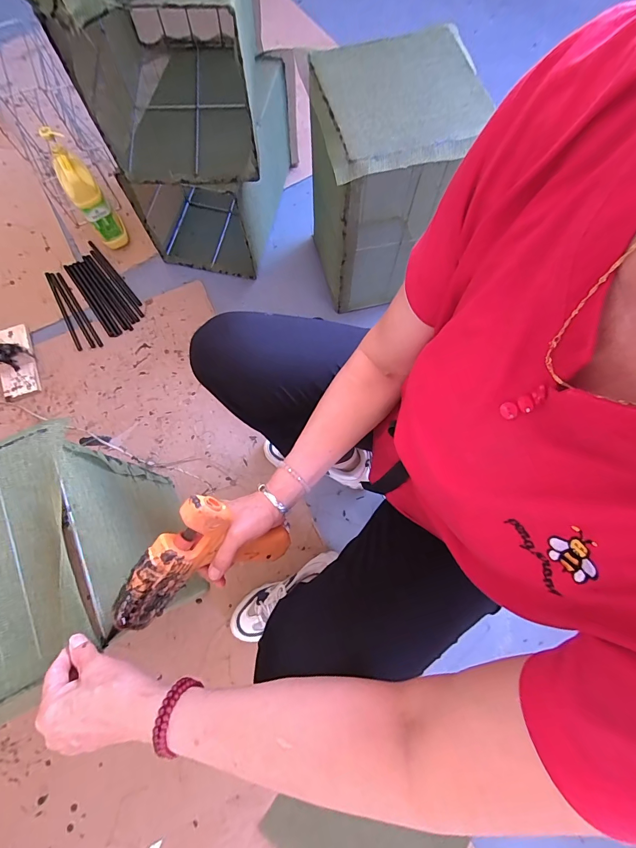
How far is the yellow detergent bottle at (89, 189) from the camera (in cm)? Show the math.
Endpoints: (41, 127), (121, 248)
Real span ≈ 37.4 cm
Apparent span = √((121 − 41)² + (248 − 127)²) = 145 px
Focal length ≈ 370 px
Depth = focal length × real span ÷ apparent span = 370 × 37.4 ÷ 145 = 95.4 cm
